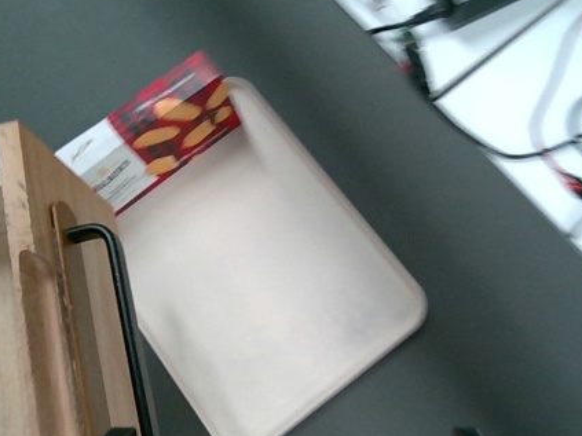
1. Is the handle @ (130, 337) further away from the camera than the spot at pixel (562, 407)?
no
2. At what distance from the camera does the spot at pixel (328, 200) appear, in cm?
61.7 centimetres
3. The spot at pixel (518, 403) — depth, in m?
0.523 metres
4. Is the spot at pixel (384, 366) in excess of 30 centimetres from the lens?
yes
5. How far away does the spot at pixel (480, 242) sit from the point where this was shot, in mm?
580 millimetres
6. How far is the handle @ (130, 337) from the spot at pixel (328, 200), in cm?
33.3 centimetres
